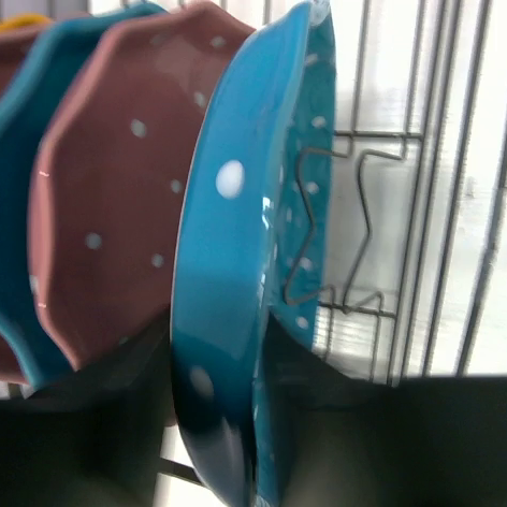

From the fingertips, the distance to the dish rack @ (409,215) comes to 17.6cm.
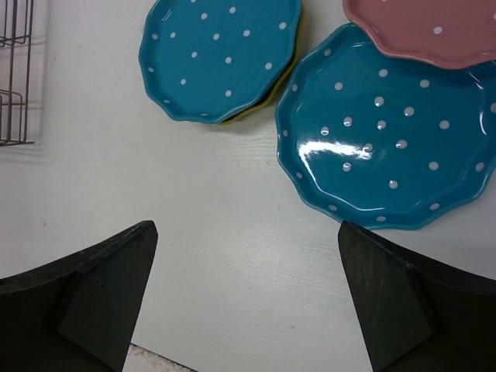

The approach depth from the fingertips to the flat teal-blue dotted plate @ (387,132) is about 14.0cm.
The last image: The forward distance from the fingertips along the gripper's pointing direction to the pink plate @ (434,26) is 17.3cm.
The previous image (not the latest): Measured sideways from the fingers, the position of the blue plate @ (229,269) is 0.4cm to the right.
